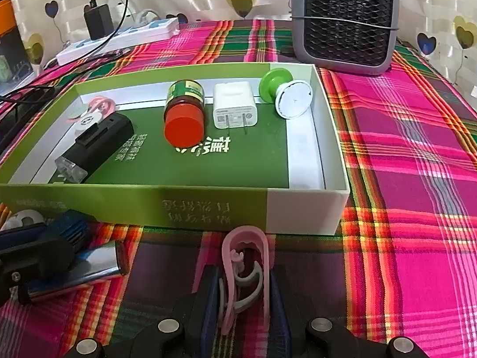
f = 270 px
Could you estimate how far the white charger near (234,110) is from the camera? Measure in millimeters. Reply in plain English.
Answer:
The white charger near (234,110) lies at roughly 190 millimeters from the camera.
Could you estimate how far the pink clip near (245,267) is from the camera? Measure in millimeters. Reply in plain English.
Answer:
The pink clip near (245,267) lies at roughly 131 millimeters from the camera.
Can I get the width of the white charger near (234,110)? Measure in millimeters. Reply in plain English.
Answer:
Edge to edge, the white charger near (234,110) spans 30 millimeters.
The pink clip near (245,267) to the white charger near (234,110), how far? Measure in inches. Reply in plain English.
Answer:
The straight-line distance between the pink clip near (245,267) and the white charger near (234,110) is 4.6 inches.
